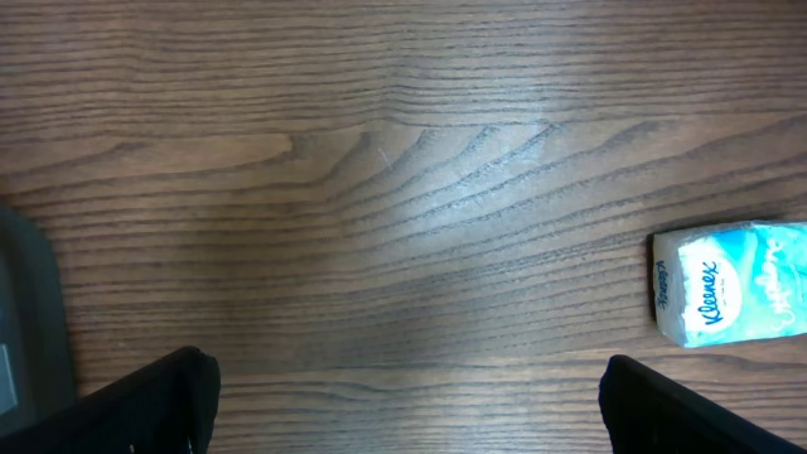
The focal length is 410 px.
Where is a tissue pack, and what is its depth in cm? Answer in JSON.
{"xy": [729, 266], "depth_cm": 18.5}
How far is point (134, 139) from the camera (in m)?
0.202
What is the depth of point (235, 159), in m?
0.204
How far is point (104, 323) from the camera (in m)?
0.209
